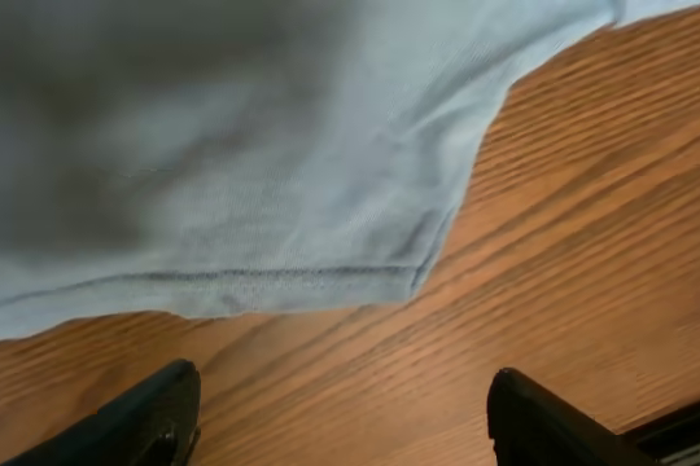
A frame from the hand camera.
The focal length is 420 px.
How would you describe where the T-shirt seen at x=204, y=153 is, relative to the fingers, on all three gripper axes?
left 0.036 metres, up 0.044 metres and forward 0.034 metres
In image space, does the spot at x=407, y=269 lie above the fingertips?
yes
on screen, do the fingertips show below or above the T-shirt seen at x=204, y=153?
below
